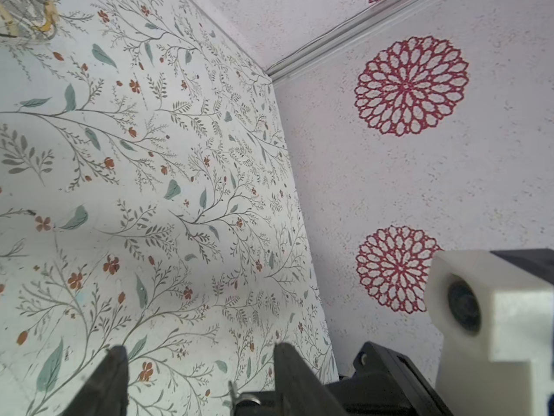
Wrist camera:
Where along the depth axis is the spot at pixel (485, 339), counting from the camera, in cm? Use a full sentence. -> The range from the camera to the spot at pixel (485, 339) is 13.0 centimeters.
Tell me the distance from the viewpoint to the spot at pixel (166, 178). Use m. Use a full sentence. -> Looking through the camera, the spot at pixel (166, 178) is about 0.330 meters away.
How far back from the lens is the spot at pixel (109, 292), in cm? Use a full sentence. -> From where the picture was taken, the spot at pixel (109, 292) is about 23.2 centimeters away.
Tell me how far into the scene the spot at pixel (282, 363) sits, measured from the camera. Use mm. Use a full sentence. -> The depth of the spot at pixel (282, 363) is 91 millimeters.
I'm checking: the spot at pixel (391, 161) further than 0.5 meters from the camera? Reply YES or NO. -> YES.
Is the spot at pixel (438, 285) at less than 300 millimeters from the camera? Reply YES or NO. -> YES.
